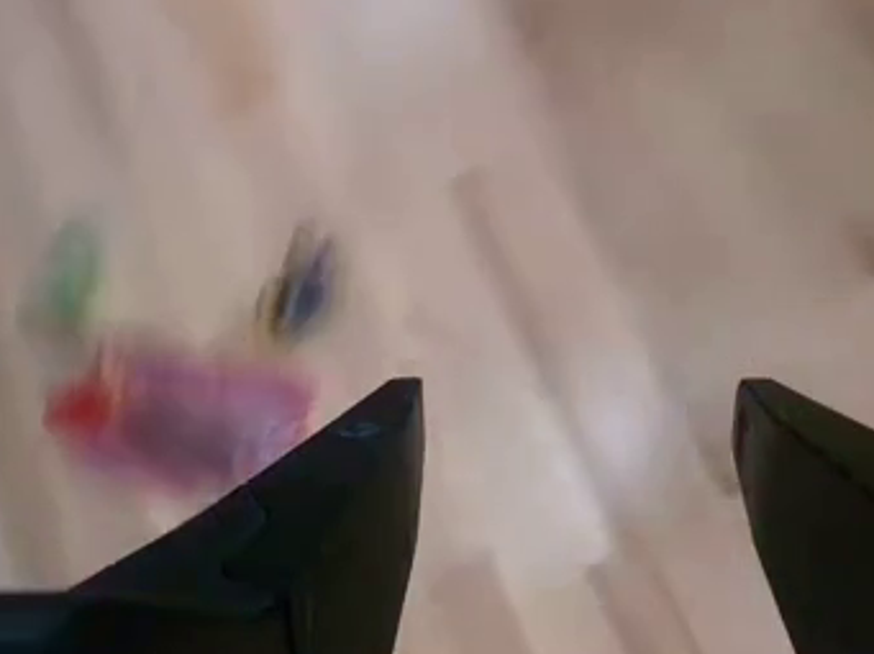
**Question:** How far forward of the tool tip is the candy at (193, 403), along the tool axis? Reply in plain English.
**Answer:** The gripper's remaining advance to be level with the candy at (193, 403) is 216 millimetres.

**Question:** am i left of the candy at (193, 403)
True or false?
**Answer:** False

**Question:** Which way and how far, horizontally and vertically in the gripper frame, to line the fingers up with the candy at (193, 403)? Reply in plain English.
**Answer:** The sideways and vertical offset from the gripper's axis to the candy at (193, 403) is 150 millimetres left and 114 millimetres down.

